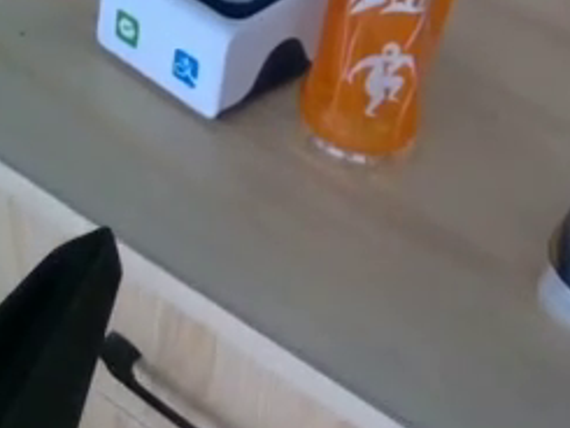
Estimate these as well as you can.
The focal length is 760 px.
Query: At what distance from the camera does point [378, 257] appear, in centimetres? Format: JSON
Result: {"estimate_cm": 39.1}
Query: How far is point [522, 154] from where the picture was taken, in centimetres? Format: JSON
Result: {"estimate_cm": 47.4}
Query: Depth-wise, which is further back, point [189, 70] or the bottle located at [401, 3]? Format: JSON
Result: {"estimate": "point [189, 70]"}
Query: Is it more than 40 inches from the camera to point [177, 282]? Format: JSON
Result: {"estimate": false}
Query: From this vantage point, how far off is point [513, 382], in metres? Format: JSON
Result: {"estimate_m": 0.347}
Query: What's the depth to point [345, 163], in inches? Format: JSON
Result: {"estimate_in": 17.3}
